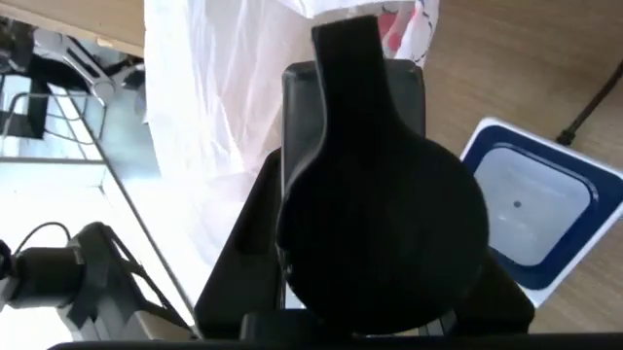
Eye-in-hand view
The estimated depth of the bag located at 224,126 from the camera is 36.2cm.
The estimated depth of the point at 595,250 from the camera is 23.4cm.
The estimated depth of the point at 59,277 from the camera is 43.7cm.
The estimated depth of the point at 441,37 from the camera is 30.6cm.
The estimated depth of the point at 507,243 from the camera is 21.6cm.
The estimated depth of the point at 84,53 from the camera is 151.0cm.
